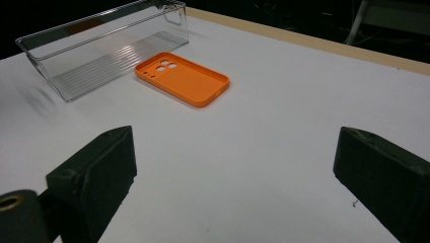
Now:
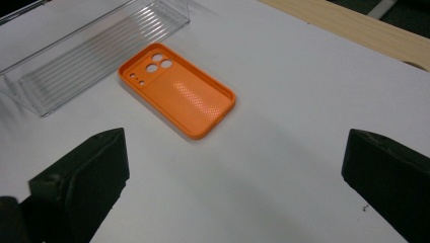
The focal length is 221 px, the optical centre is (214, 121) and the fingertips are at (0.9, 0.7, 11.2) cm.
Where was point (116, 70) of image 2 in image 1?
[130, 71]
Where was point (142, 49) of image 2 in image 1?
[153, 55]
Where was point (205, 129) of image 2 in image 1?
[207, 98]
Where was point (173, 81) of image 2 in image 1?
[179, 74]
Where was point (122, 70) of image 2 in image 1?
[137, 68]
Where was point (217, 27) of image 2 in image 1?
[210, 45]
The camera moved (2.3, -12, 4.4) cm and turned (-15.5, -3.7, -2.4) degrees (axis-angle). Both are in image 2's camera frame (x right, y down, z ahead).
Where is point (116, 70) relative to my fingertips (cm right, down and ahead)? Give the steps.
Same point in image 1: (130, 71)
Lens distortion: small
Without the rotation = (130, 71) rotated by (15.5, 3.7, 2.4) degrees = (142, 1)
Parallax in y = 1 − 70 = -69 px
Pixels from centre = 1 − 121 = -120 px
Depth = (focal length × move down − pixels from centre × move ahead) / parallax = (221 × (-12) − (-120) × 4.4) / (-69) = (-2652 − (-528)) / (-69) = -2124 / (-69) = 30.8 cm
Right of the camera ≈ -13.8 cm
Down from the camera ≈ -7.1 cm
Offset = (right, down, depth) − fingertips = (-13.8, -7.1, 30.8) − (0.9, 0.7, 11.2) = (-14.7, -7.8, 19.6) cm
Would the fingertips close on that exact spot? no
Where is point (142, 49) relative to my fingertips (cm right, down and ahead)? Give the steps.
Same point in image 1: (153, 55)
Lens distortion: small
Without the rotation = (153, 55) rotated by (15.5, 3.7, 2.4) degrees = (166, -19)
Parallax in y = -19 − 49 = -68 px
Pixels from centre = -19 − 121 = -140 px
Depth = (focal length × move down − pixels from centre × move ahead) / parallax = (221 × (-12) − (-140) × 4.4) / (-68) = (-2652 − (-616)) / (-68) = -2036 / (-68) = 29.9 cm
Right of the camera = (x − centre x) × depth / focal length = (142 − 214) × 29.9 / 221 = -9.7 cm
Down from the camera = (y − centre y) × depth / focal length = (49 − 121) × 29.9 / 221 = -9.7 cm
Offset = (right, down, depth) − fingertips = (-9.7, -9.7, 29.9) − (0.9, 0.7, 11.2) = (-10.6, -10.4, 18.7) cm
Would the fingertips close on that exact spot? no
